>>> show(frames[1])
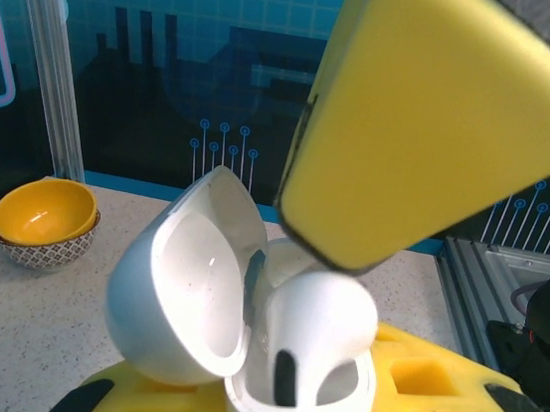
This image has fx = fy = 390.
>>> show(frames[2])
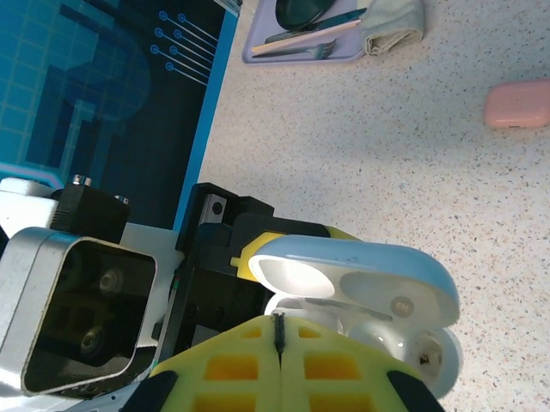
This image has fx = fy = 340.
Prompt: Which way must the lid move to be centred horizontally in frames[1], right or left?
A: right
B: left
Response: A

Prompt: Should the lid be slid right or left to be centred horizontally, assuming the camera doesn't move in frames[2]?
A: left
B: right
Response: A

